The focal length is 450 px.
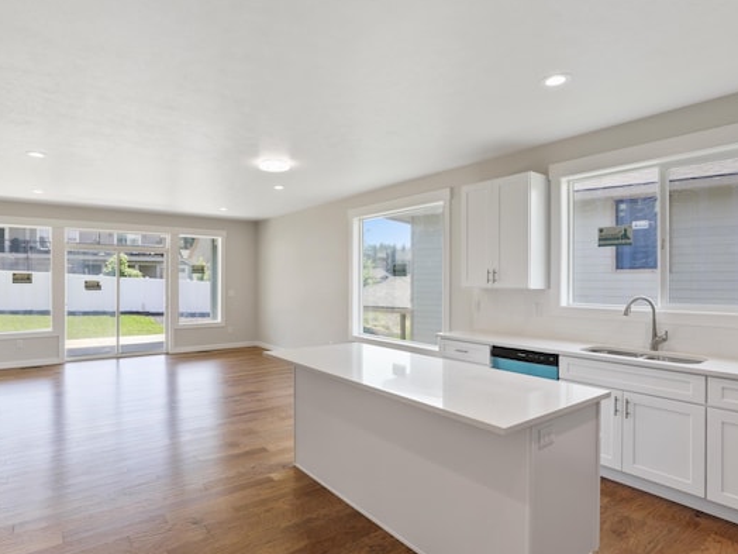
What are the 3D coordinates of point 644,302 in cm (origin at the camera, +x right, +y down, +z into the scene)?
(208, 19, 348)

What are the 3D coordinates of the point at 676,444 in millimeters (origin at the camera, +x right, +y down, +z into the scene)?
(1860, 1014, 2804)

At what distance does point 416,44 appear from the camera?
2.30 metres

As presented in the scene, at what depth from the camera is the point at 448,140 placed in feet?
12.8

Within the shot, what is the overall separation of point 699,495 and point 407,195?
390cm

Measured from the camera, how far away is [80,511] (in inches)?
105

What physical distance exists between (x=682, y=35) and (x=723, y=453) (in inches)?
89.0

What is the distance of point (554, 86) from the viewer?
9.25 ft

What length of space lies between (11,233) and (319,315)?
498 centimetres

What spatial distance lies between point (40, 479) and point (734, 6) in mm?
4814

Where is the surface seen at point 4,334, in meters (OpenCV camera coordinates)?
(-5.63, 0.89, 6.70)

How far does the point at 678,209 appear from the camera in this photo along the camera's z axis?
3.36 meters

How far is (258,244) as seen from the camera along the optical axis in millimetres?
9109

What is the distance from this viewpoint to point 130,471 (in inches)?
127

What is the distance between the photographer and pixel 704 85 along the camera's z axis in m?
2.83

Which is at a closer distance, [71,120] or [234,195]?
[71,120]

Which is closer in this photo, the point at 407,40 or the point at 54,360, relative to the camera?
the point at 407,40

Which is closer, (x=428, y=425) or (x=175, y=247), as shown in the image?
(x=428, y=425)

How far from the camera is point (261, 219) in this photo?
8800mm

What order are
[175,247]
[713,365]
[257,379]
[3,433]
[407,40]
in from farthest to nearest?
[175,247]
[257,379]
[3,433]
[713,365]
[407,40]

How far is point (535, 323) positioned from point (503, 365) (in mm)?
670

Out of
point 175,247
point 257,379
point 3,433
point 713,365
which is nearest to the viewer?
point 713,365

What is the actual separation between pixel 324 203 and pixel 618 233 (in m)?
4.42
